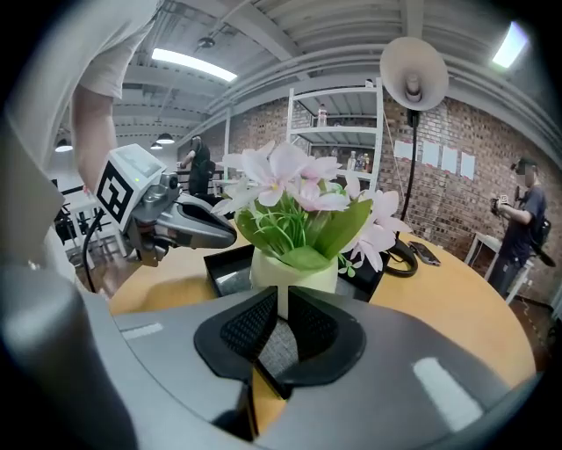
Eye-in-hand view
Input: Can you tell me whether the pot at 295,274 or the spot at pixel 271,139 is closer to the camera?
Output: the pot at 295,274
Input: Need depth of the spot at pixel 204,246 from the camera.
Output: 15.5 centimetres
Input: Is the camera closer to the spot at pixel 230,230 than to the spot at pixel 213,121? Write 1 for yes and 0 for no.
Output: 1
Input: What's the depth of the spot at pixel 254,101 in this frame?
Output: 218.6 centimetres
